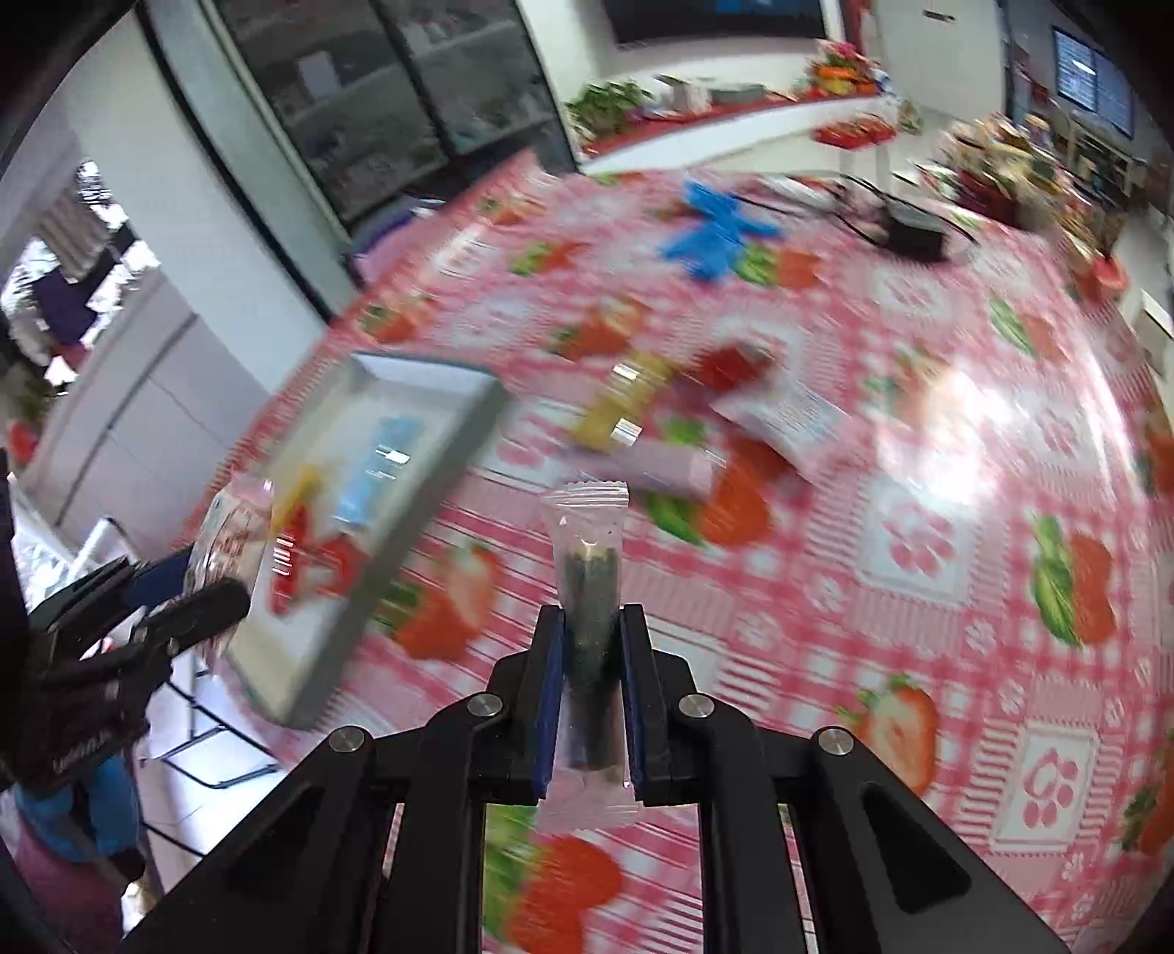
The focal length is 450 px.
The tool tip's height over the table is 9.7 cm.
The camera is 22.2 cm above the table.
